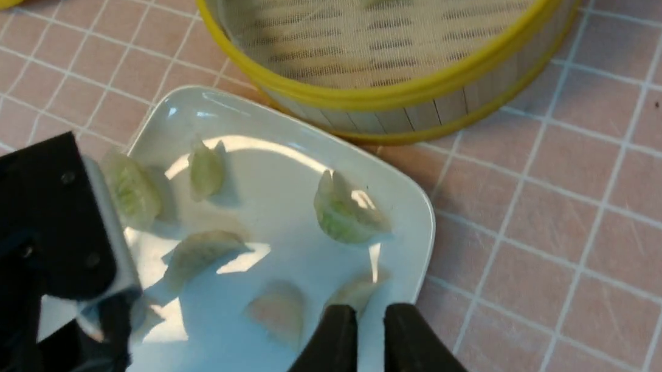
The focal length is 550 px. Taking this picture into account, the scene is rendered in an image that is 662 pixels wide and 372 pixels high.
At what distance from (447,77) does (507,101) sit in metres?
0.076

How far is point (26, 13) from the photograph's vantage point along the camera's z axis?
1.724 feet

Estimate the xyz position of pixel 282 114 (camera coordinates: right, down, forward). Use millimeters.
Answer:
(-34, -49, 386)

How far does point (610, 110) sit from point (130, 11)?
38.8cm

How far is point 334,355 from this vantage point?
91 mm

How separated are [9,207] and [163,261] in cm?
16.1

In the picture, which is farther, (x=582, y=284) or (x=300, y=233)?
(x=300, y=233)

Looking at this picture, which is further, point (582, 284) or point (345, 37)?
point (345, 37)

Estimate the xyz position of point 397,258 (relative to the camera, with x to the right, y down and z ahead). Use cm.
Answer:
(4.2, 4.6, 34.4)

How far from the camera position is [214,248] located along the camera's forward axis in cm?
37.5

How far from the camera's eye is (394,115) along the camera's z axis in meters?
0.332

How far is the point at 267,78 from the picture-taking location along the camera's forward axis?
13.33 inches

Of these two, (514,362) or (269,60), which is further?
(269,60)

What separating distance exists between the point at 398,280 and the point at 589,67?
0.183 metres

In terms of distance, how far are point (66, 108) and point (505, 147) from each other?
0.358 m

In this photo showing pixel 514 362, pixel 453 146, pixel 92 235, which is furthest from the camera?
pixel 453 146

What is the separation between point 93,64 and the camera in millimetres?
481

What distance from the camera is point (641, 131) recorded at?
33.0 cm

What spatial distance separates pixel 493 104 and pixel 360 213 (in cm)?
11.0

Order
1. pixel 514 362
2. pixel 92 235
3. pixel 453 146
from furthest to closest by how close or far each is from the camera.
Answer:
pixel 453 146
pixel 514 362
pixel 92 235

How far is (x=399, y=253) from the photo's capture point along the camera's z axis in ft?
1.127

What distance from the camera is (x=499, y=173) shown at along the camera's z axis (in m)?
0.348

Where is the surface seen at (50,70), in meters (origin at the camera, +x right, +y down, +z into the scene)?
(-0.243, -0.101, 0.494)
